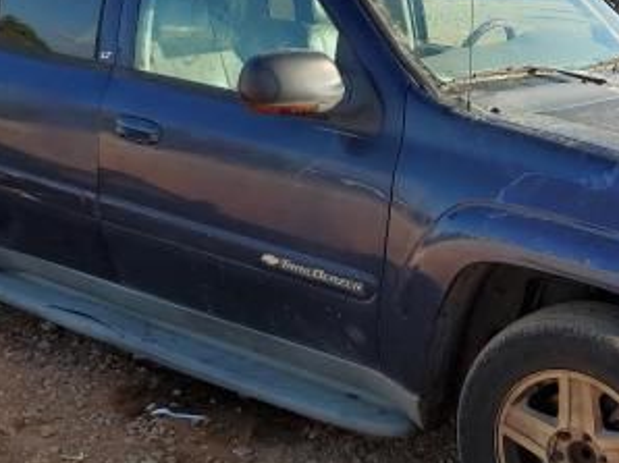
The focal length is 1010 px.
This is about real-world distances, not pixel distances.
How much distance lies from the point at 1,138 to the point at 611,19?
8.03ft

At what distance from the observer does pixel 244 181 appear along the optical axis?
318cm

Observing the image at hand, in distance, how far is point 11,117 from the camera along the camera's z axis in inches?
155

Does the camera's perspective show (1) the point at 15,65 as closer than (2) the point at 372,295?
No

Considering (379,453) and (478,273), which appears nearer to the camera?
(478,273)

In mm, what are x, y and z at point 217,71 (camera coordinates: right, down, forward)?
(-298, -524, 3337)

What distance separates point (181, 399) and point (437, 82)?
1.69 metres

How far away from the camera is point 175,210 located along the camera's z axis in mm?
3413

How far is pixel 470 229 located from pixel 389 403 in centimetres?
68

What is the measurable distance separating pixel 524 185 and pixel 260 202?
35.4 inches

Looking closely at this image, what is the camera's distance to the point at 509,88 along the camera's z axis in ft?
10.1

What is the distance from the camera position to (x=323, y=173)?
2.99 m

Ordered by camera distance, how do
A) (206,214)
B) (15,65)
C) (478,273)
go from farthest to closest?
1. (15,65)
2. (206,214)
3. (478,273)

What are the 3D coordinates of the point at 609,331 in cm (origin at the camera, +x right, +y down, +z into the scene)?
(76, 25, 249)

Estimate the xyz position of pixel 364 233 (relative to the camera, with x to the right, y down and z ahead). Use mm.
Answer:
(161, 6, 2924)

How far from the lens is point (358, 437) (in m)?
3.60

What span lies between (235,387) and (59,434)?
78cm

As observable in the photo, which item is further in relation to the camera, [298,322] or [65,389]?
[65,389]

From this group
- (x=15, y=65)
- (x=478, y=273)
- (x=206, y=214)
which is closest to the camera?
(x=478, y=273)

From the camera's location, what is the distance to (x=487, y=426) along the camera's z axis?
278cm

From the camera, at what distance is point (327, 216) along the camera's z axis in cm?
300

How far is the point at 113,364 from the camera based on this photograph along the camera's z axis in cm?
422

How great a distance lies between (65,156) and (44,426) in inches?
38.0
